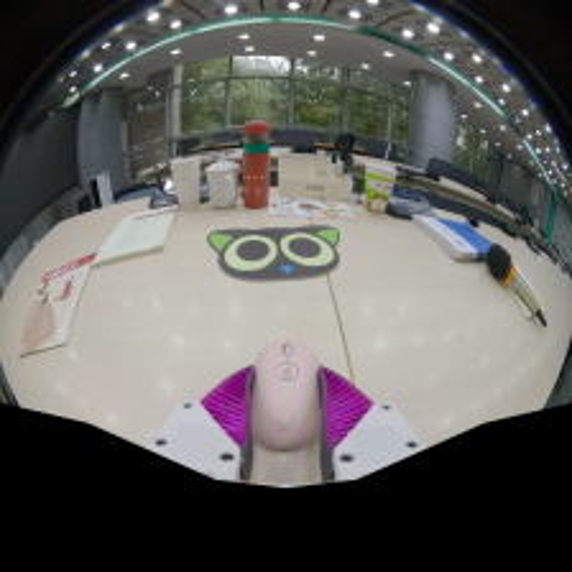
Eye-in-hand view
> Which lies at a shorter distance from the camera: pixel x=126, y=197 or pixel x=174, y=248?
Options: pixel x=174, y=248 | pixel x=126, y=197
pixel x=174, y=248
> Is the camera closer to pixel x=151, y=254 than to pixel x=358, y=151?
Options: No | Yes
Yes
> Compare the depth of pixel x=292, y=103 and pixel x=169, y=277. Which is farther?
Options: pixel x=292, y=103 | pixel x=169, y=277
pixel x=292, y=103
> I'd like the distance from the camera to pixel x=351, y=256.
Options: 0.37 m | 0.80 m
0.37 m
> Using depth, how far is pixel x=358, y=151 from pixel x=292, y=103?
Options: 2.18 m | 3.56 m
2.18 m
